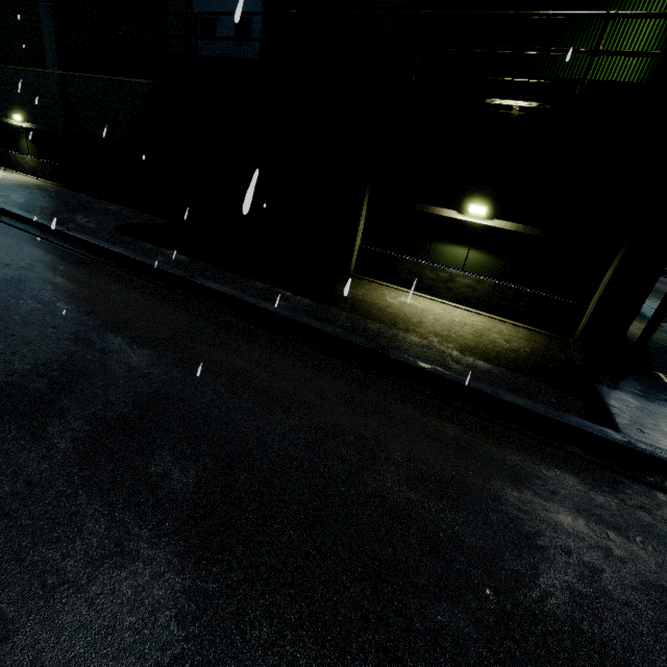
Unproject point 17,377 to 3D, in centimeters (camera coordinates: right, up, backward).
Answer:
(-404, -57, -426)

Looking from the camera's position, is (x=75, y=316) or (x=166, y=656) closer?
(x=166, y=656)

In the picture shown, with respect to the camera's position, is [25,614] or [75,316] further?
[75,316]

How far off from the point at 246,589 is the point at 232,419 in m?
2.01

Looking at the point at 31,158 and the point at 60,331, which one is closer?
the point at 60,331

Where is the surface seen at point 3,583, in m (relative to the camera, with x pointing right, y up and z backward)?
(-2.34, -1.77, -2.37)

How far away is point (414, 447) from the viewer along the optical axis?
4.44 metres

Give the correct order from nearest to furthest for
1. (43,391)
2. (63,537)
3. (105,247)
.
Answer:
(63,537) → (43,391) → (105,247)

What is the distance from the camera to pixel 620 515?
158 inches

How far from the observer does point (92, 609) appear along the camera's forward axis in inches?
91.5

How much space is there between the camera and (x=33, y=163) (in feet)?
60.8

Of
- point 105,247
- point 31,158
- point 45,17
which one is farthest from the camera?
point 31,158

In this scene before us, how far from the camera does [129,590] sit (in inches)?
96.9

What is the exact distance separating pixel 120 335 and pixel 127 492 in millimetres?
3350

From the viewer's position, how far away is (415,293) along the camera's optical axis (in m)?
11.0

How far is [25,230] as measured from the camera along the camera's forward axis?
9.82 m

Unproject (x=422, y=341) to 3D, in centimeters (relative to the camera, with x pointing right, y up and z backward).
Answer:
(215, -19, -806)

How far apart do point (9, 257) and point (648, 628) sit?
1226 centimetres

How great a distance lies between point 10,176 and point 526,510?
2641 cm

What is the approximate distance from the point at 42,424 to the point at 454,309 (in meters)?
9.86

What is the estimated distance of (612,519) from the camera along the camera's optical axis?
3938 millimetres

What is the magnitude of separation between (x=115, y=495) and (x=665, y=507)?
6.45 meters

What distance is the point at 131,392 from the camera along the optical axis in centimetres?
441
